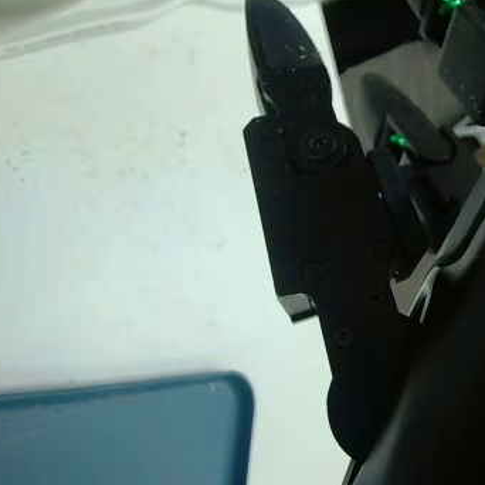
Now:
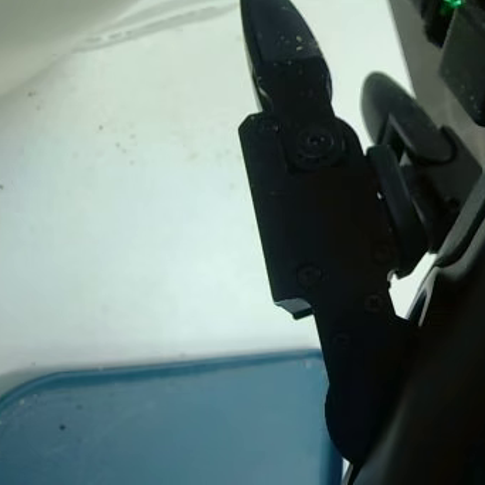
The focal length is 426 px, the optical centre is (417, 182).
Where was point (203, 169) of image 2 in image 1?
[103, 187]
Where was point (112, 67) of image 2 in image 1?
[7, 80]
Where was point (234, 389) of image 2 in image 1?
[127, 415]
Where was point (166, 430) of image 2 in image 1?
[50, 459]
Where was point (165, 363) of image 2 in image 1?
[50, 390]
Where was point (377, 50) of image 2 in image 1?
hidden
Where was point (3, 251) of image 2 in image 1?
out of view
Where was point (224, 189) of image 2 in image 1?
[127, 208]
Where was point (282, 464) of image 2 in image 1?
out of view
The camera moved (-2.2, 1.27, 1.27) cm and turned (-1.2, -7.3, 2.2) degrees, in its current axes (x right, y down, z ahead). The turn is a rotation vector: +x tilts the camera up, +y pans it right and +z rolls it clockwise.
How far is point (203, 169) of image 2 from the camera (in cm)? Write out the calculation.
Match in image 1: (103, 187)
Lens distortion: small
With the camera's turn undone = (103, 187) rotated by (1.2, 7.3, -2.2) degrees = (180, 188)
Disparity in x = 180 − 203 = -23 px
Pixels from centre = 180 − 417 = -237 px
Depth = (focal length × move right − pixels from centre × move ahead) ÷ disparity = (426 × (-2.2) − (-237) × 1.27) ÷ (-23) = (-937.2 − (-300.99)) ÷ (-23) = -636.21 ÷ (-23) = 27.7 cm
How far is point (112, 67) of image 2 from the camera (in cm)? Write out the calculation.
Match in image 1: (7, 80)
Lens distortion: too large to triangulate
Estimated depth ≈ 23.6 cm
